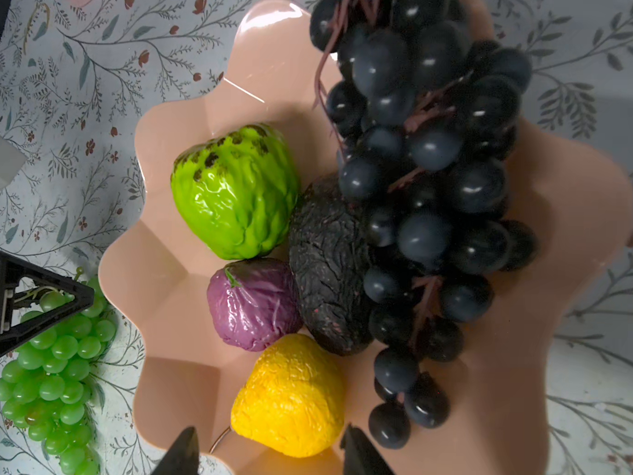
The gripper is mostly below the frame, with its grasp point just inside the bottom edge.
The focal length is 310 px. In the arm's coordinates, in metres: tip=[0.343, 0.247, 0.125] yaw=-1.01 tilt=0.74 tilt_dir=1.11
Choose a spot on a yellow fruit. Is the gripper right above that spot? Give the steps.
Yellow fruit: pixel (287, 412)
Going straight down, the gripper lands at: (323, 408)
Offset right in the image ~ -0.015 m
Offset up in the image ~ -0.002 m
Image right, in the arm's axes = (cos(yaw), sin(yaw)) = (cos(-1.01), sin(-1.01)) = (0.532, -0.847)
Image up, in the arm's axes = (-sin(yaw), cos(yaw)) = (0.847, 0.532)
Move = offset right * image right + offset up * image up = -0.015 * (0.532, -0.847) + (-0.002) * (0.847, 0.532) = (-0.010, 0.012) m
Target = tip + move = (0.343, 0.247) + (-0.010, 0.012) = (0.333, 0.259) m
Distance to move = sqrt((-0.010)**2 + 0.012**2) = 0.016 m
Lined up (within 0.02 m)? 0.016 < 0.02, so yes
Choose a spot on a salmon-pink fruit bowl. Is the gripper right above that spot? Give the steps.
Salmon-pink fruit bowl: pixel (474, 464)
Going straight down, the gripper lands at: (323, 408)
Offset right in the image ~ 0.058 m
Offset up in the image ~ -0.014 m
Image right, in the arm's axes = (cos(yaw), sin(yaw)) = (cos(-1.01), sin(-1.01)) = (0.532, -0.847)
Image up, in the arm's axes = (-sin(yaw), cos(yaw)) = (0.847, 0.532)
Move = offset right * image right + offset up * image up = 0.058 * (0.532, -0.847) + (-0.014) * (0.847, 0.532) = (0.019, -0.057) m
Target = tip + move = (0.343, 0.247) + (0.019, -0.057) = (0.362, 0.190) m
Distance to move = sqrt(0.019**2 + (-0.057)**2) = 0.060 m
Lined up (within 0.02 m)? 0.060 >= 0.02, so no
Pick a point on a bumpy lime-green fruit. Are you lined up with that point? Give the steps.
Bumpy lime-green fruit: pixel (235, 175)
Going straight down, the gripper lands at: (323, 408)
Offset right in the image ~ -0.037 m
Offset up in the image ~ 0.101 m
Image right, in the arm's axes = (cos(yaw), sin(yaw)) = (cos(-1.01), sin(-1.01)) = (0.532, -0.847)
Image up, in the arm's axes = (-sin(yaw), cos(yaw)) = (0.847, 0.532)
Move = offset right * image right + offset up * image up = -0.037 * (0.532, -0.847) + 0.101 * (0.847, 0.532) = (0.066, 0.085) m
Target = tip + move = (0.343, 0.247) + (0.066, 0.085) = (0.409, 0.332) m
Distance to move = sqrt(0.066**2 + 0.085**2) = 0.108 m
Lined up (within 0.02 m)? 0.108 >= 0.02, so no
